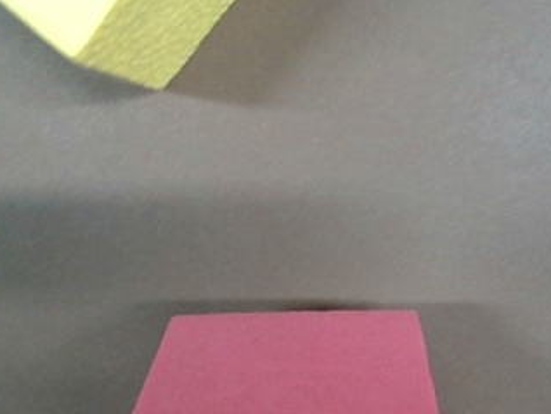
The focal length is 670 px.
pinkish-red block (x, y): 278,407
